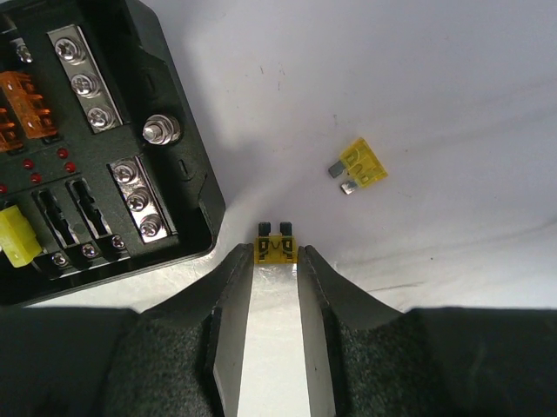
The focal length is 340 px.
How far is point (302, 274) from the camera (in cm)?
12.7
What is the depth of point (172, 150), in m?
0.121
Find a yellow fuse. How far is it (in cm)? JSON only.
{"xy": [359, 161], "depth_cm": 13.8}
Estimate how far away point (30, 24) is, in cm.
9.6
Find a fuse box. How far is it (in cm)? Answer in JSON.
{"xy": [110, 195], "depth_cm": 11.5}
